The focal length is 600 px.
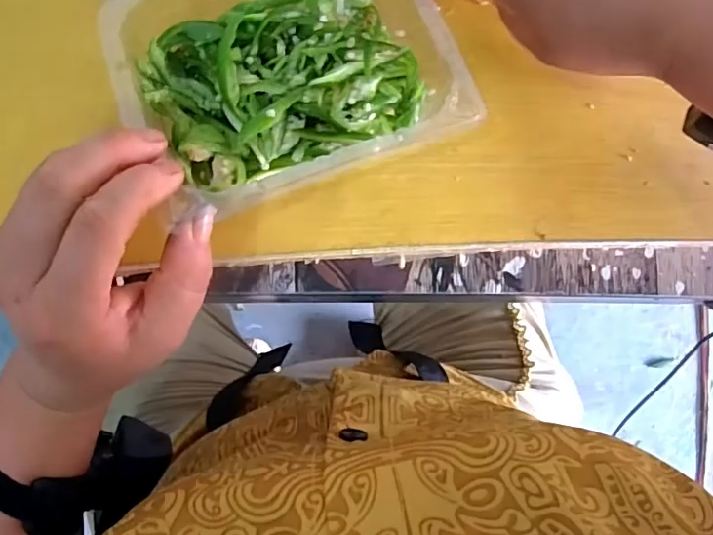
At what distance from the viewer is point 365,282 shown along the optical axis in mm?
277

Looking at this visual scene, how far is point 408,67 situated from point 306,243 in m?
0.090

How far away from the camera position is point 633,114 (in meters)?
0.294

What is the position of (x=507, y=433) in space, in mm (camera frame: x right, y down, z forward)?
(56, 62, 213)

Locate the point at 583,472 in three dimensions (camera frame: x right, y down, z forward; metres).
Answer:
(0.079, 0.070, 0.188)

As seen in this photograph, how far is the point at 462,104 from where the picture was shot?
233mm

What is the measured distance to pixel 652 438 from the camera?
1051 mm

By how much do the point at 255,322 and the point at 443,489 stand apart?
0.826 metres

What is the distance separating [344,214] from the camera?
26.8cm

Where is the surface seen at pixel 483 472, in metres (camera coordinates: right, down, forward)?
(0.044, 0.071, 0.197)

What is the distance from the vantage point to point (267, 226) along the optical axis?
263 mm

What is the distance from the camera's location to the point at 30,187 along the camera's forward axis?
188mm

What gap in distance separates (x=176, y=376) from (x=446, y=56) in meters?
0.390

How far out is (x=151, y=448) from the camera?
0.946 ft

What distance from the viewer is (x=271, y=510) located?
197 mm
